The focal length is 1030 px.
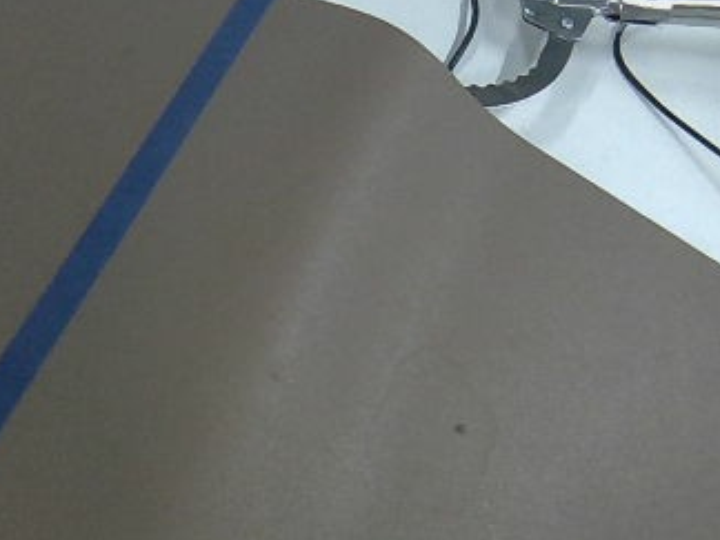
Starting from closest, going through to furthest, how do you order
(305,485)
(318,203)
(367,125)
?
1. (305,485)
2. (318,203)
3. (367,125)

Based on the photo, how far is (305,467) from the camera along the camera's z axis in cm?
28.8

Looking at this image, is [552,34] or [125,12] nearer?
[125,12]

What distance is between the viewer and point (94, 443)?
267 millimetres

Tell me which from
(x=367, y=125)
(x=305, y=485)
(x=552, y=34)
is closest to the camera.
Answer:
(x=305, y=485)

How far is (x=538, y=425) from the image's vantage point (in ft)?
1.07

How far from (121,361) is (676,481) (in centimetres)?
18.5

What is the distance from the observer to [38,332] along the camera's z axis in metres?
0.28

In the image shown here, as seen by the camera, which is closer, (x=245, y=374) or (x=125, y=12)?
(x=245, y=374)

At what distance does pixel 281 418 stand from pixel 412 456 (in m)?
0.04

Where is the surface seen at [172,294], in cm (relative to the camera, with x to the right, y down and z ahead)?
(-5.4, 0.7, 29.5)

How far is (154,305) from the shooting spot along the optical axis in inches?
11.48

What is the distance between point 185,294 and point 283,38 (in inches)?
4.10

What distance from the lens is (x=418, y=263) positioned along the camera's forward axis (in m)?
0.34

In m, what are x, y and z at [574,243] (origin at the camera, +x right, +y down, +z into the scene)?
(0.075, -0.009, 0.366)

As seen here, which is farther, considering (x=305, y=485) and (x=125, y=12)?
(x=125, y=12)

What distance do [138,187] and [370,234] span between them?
0.244 feet

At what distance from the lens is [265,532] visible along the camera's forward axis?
0.903 ft

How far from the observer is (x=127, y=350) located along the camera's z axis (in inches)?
11.13

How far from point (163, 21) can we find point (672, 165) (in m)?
0.32

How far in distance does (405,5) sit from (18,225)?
0.980 ft

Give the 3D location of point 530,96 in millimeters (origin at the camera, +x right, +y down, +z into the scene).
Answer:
(83, -84, 516)

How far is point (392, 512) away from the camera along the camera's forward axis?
29.3cm
